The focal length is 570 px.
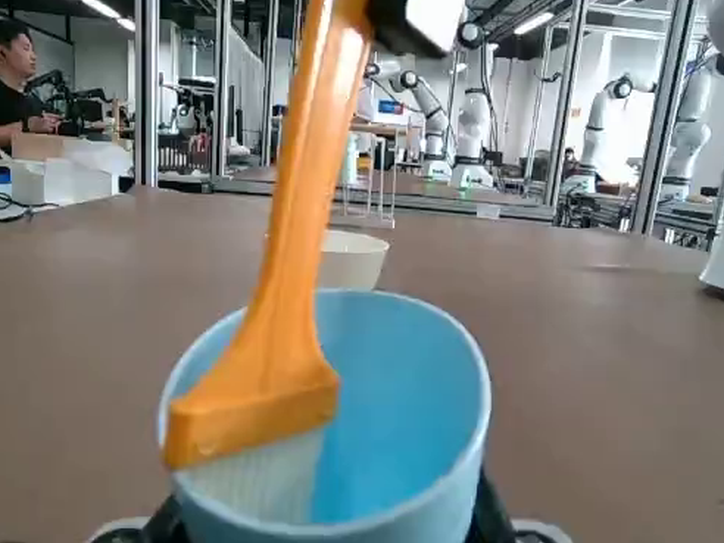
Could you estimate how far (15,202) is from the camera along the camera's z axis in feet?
3.140

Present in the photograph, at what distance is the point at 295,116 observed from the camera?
98 millimetres

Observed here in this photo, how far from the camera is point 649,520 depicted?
8.71 inches

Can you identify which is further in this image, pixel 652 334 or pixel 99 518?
pixel 652 334

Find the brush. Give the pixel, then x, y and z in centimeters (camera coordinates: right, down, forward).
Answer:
(286, 280), at (-1.3, 0.2, 10.1)

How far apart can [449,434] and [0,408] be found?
0.766 feet

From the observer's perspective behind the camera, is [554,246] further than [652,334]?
Yes

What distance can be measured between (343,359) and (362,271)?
37.8cm

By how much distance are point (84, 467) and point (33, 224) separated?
0.631 metres

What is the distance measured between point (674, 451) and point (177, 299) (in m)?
0.369

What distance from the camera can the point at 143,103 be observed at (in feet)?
4.173

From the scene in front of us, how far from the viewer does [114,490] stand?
21.2 centimetres

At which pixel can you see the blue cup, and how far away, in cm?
[343, 480], 15.6 cm

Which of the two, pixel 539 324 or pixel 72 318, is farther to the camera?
pixel 539 324

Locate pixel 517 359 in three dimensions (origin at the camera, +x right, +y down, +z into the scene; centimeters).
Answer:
(11.0, 6.3, 40.0)

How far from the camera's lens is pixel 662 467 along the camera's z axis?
26.5 centimetres

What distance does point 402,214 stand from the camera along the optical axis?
4.240ft

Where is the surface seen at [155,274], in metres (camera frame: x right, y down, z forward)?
(-0.197, 0.003, 0.549)

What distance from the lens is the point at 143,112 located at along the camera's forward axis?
1276mm
